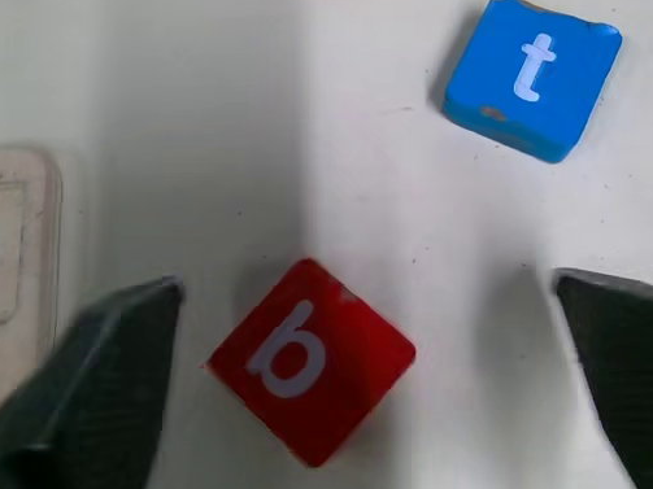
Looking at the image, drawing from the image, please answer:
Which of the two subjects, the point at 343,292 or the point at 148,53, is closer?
the point at 343,292

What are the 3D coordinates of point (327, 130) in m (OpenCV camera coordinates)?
(0.000, -0.028, 0.128)

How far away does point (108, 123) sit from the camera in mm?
130

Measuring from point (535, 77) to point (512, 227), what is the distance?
0.114 ft

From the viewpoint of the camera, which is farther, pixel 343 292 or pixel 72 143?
pixel 72 143

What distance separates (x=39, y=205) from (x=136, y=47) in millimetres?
49

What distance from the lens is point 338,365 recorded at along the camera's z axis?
0.099 m

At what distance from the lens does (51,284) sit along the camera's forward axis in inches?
4.55

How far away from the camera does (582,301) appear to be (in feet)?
0.299

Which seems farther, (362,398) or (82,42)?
(82,42)

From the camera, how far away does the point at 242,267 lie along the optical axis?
0.387ft

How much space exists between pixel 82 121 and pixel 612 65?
0.419 feet

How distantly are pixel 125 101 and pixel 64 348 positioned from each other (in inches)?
3.35

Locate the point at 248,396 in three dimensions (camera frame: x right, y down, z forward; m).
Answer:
(-0.015, 0.029, 0.098)

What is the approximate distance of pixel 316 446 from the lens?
0.096 metres

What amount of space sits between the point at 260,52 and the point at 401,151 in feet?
0.151

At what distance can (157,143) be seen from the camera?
128 millimetres

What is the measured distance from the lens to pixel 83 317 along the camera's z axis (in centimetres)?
7.3

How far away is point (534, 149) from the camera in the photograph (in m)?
0.120

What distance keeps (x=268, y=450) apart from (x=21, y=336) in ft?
0.200

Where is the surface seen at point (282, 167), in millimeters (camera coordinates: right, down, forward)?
(-11, -18, 126)
